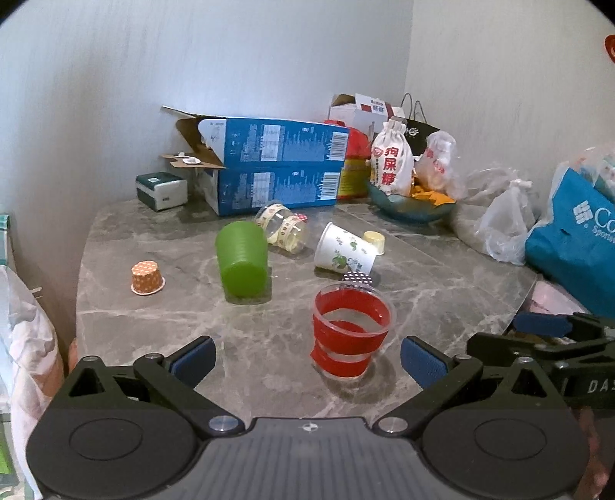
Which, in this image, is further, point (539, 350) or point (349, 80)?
point (349, 80)

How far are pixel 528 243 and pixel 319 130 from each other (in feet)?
1.820

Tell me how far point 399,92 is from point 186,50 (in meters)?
0.852

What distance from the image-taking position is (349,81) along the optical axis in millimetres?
841

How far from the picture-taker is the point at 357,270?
39.4 cm

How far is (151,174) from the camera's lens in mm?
627

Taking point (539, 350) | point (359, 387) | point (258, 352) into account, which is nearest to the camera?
point (539, 350)

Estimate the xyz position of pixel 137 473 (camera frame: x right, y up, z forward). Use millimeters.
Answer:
(-32, -38, 37)

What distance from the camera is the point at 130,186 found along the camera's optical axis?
626mm

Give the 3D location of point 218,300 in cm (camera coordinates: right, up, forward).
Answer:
(-10.9, -3.6, 34.1)

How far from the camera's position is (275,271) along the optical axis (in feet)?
1.357

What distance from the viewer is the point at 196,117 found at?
578 mm

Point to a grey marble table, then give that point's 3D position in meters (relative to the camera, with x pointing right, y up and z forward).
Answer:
(442,304), at (0.197, -0.048, 0.385)

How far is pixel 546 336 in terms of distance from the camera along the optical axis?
7.11 inches

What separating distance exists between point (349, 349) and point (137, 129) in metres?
0.711

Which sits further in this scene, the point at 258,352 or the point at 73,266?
the point at 73,266

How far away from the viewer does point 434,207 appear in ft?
1.949

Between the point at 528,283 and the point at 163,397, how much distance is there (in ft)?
2.165
